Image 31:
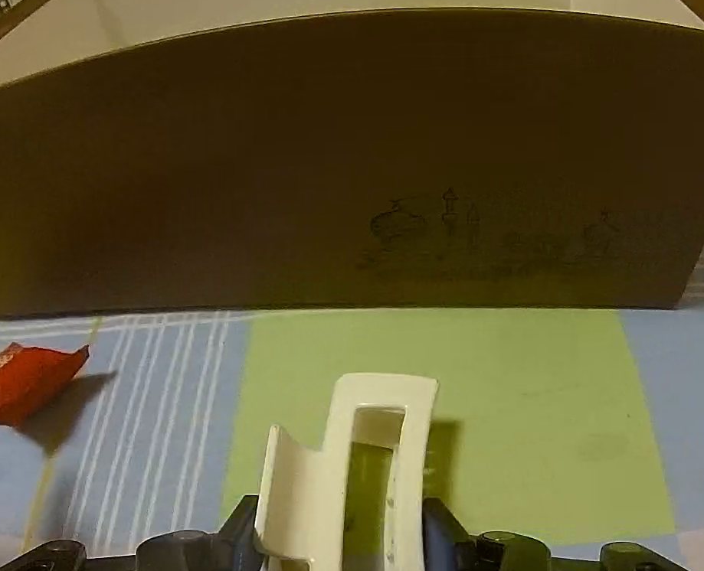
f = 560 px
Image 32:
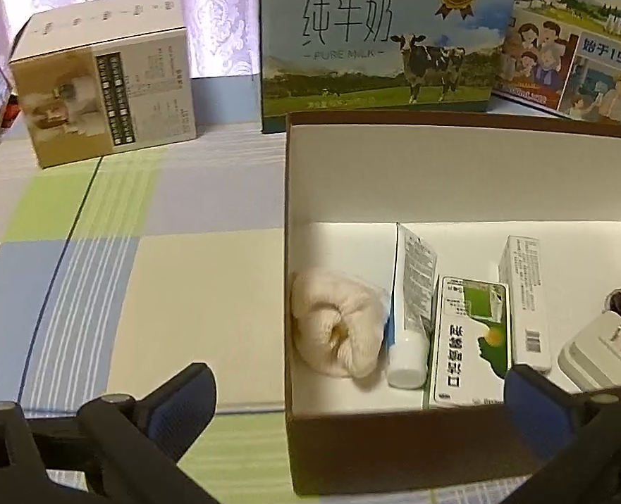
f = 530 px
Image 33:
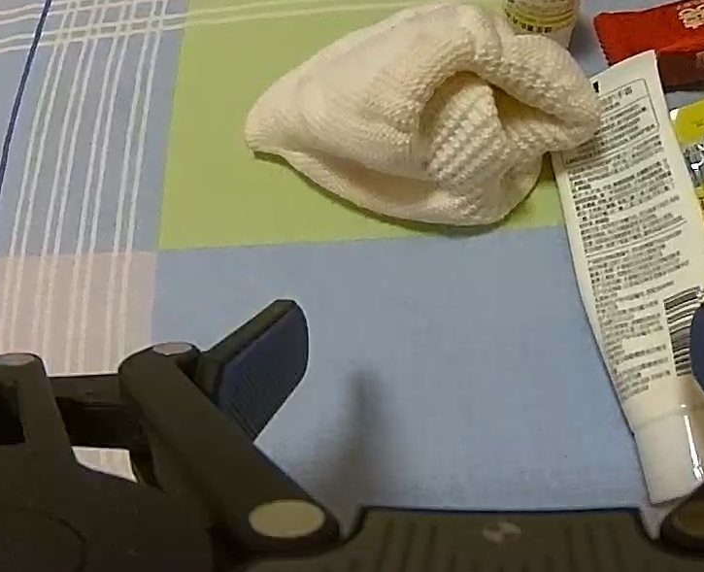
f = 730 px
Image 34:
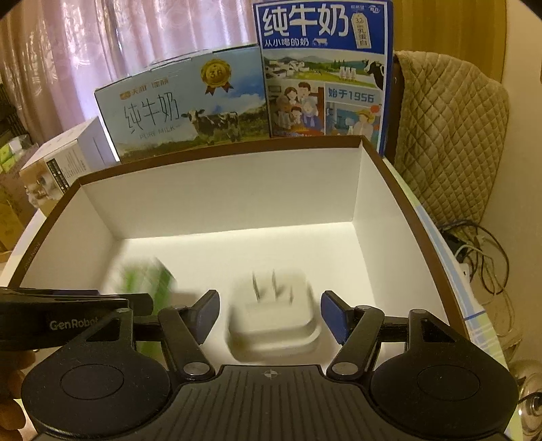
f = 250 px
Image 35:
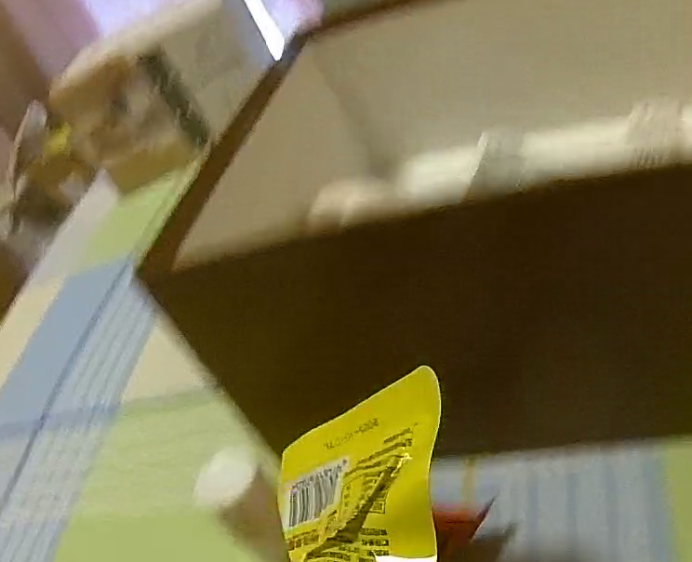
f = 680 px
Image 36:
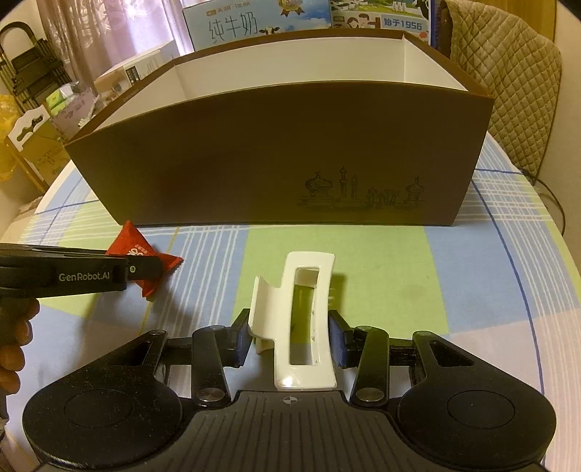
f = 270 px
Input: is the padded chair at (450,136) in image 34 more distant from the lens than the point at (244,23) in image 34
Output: no
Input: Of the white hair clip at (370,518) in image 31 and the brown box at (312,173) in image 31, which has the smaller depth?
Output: the white hair clip
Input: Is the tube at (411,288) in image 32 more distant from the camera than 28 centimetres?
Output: yes
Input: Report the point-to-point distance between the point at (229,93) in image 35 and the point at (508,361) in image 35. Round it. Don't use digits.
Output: forty-four centimetres
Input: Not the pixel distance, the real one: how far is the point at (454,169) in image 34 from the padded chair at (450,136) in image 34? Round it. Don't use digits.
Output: ten centimetres
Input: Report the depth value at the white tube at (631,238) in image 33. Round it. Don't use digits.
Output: twenty centimetres
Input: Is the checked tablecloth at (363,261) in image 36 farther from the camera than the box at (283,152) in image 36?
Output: yes
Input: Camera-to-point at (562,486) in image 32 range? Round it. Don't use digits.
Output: seven centimetres
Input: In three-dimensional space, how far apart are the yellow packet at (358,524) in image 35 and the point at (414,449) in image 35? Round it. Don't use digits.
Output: two centimetres
